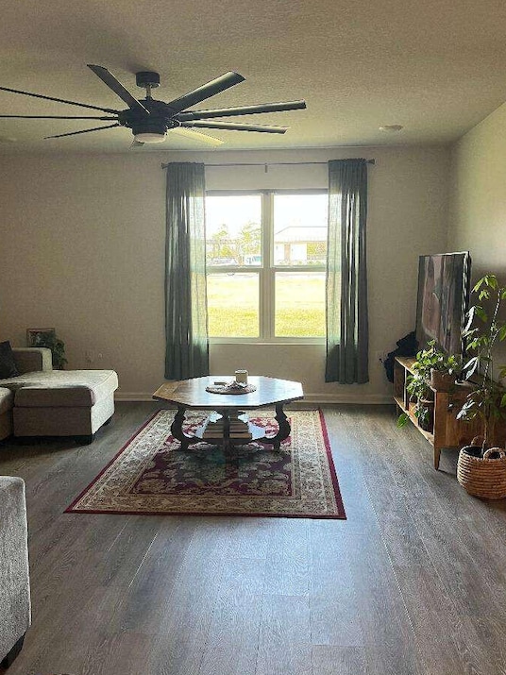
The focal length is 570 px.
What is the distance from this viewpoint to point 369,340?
5.96m

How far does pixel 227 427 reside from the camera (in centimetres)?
421

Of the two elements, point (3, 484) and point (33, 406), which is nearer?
point (3, 484)

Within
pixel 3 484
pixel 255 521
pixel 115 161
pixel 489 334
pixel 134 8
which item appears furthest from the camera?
pixel 115 161

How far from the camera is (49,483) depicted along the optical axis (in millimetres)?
3834

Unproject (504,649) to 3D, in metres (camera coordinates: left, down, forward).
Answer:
(-0.95, 1.18, 2.15)

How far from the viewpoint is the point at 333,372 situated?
19.6ft

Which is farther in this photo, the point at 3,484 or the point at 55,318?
the point at 55,318

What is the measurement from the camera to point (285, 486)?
3.74 m

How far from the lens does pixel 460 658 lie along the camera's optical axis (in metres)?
2.10

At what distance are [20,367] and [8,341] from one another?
587 mm

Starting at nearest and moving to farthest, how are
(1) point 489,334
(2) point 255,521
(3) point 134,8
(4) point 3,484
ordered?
(4) point 3,484
(3) point 134,8
(2) point 255,521
(1) point 489,334

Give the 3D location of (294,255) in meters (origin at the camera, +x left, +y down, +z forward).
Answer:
(-0.44, -0.88, 6.05)

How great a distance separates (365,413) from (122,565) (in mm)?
3348

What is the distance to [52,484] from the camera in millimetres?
3817

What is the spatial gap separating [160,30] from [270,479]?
9.05 feet

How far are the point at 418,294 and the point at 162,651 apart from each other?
158 inches

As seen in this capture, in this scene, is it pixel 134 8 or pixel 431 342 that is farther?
pixel 431 342

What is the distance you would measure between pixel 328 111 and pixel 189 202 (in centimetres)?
201

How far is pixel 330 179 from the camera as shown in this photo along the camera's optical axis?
18.9ft

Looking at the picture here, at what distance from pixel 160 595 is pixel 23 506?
0.77 meters

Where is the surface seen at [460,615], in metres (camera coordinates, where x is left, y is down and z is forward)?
(-0.86, 1.15, 2.36)

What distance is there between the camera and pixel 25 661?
211 cm
